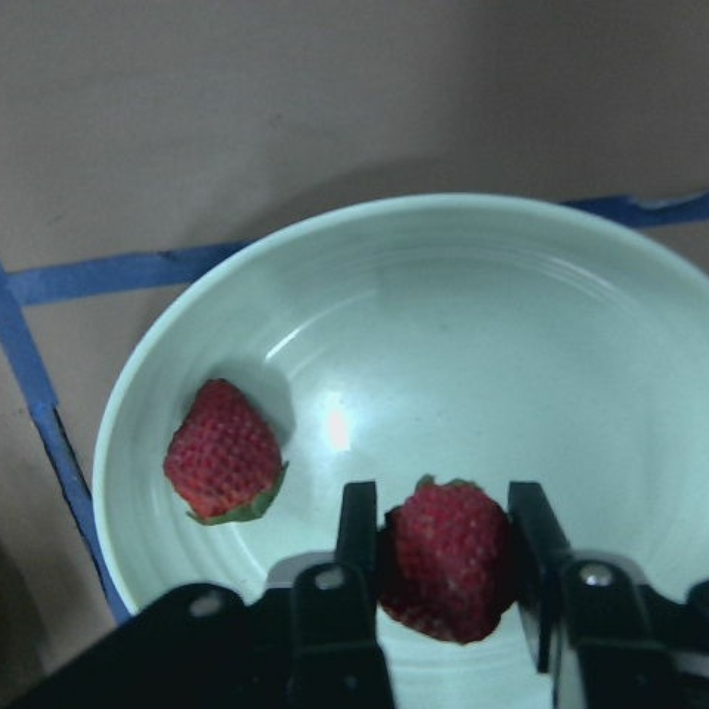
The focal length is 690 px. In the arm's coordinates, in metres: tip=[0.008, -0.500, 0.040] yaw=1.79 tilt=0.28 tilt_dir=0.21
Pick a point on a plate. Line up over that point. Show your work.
Plate: pixel (494, 340)
Going straight down, the gripper lands at: (445, 520)
Offset right in the picture ≈ 0.015 m
Offset up in the picture ≈ 0.022 m
Picture right, in the arm's axes = (cos(yaw), sin(yaw)) = (cos(1.79), sin(1.79)) = (-0.217, 0.976)
Picture up, in the arm's axes = (-sin(yaw), cos(yaw)) = (-0.976, -0.217)
Move = offset right * picture right + offset up * picture up = 0.015 * (-0.217, 0.976) + 0.022 * (-0.976, -0.217) = (-0.025, 0.010) m
Target = tip + move = (0.008, -0.500) + (-0.025, 0.010) = (-0.017, -0.490) m
Length of the move = sqrt((-0.025)^2 + 0.010^2) = 0.027 m
Already lined up (within 0.02 m)? 0.027 >= 0.02, so no
